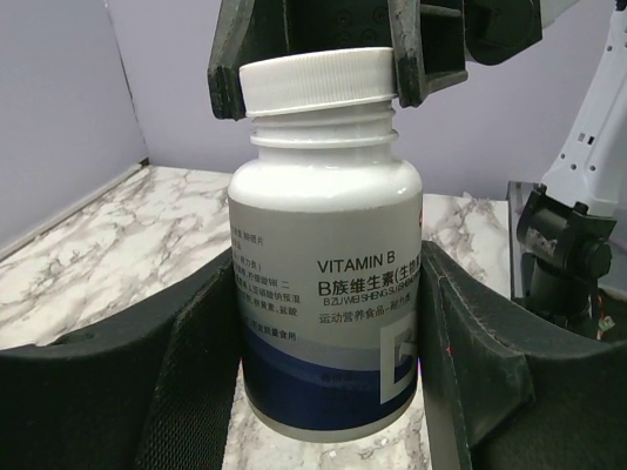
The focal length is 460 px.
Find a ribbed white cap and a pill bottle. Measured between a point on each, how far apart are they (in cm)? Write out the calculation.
Ribbed white cap: pixel (318, 82), depth ≈ 9.9 cm
Pill bottle: pixel (325, 295), depth ≈ 10.3 cm
Gap in the image plane ≈ 4.7 cm
Depth gap = 10.3 − 9.9 = 0.4 cm
Total distance = √(gap in the image plane² + depth gap²) = √(4.7² + 0.4²) = 4.7 cm
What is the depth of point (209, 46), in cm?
82.8
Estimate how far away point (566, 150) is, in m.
0.457
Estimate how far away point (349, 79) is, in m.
0.100
